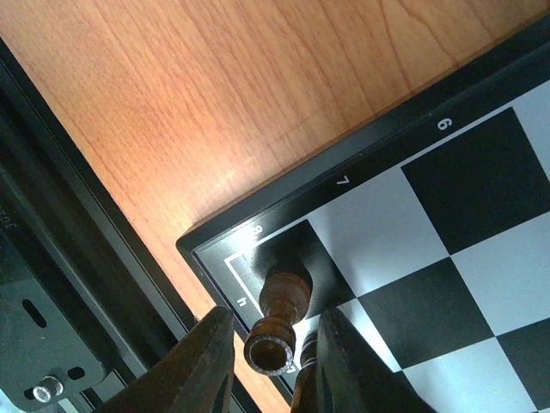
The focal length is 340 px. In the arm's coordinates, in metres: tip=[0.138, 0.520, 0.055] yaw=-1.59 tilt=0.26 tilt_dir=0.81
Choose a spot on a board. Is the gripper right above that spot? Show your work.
Board: pixel (387, 232)
Where the gripper would land: (279, 325)
Offset right in the image ≈ 0.030 m
Offset up in the image ≈ 0.023 m
Image right, in the arm's axes = (cos(yaw), sin(yaw)) = (cos(-1.59), sin(-1.59)) = (-0.019, -1.000)
Image up, in the arm's axes = (-sin(yaw), cos(yaw)) = (1.000, -0.019)
Move = offset right × image right + offset up × image up = 0.030 × (-0.019, -1.000) + 0.023 × (1.000, -0.019) = (0.022, -0.030) m
Goal = tip + move = (0.138, 0.520) + (0.022, -0.030) = (0.160, 0.490) m
Length of the move = √(0.022² + (-0.030)²) = 0.037 m
Lined up (within 0.02 m)? 0.037 ≥ 0.02, so no
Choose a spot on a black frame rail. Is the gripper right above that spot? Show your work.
Black frame rail: pixel (59, 258)
Where the gripper would land: (279, 325)
Offset right in the image ≈ -0.113 m
Offset up in the image ≈ -0.007 m, ignoring height (the point only appears above the landing spot because of the viewpoint)
Image right, in the arm's axes = (cos(yaw), sin(yaw)) = (cos(-1.59), sin(-1.59)) = (-0.019, -1.000)
Image up, in the arm's axes = (-sin(yaw), cos(yaw)) = (1.000, -0.019)
Move = offset right × image right + offset up × image up = -0.113 × (-0.019, -1.000) + (-0.007) × (1.000, -0.019) = (-0.005, 0.113) m
Goal = tip + move = (0.138, 0.520) + (-0.005, 0.113) = (0.133, 0.633) m
Length of the move = √((-0.005)² + 0.113²) = 0.113 m
Lined up (within 0.02 m)? 0.113 ≥ 0.02, so no
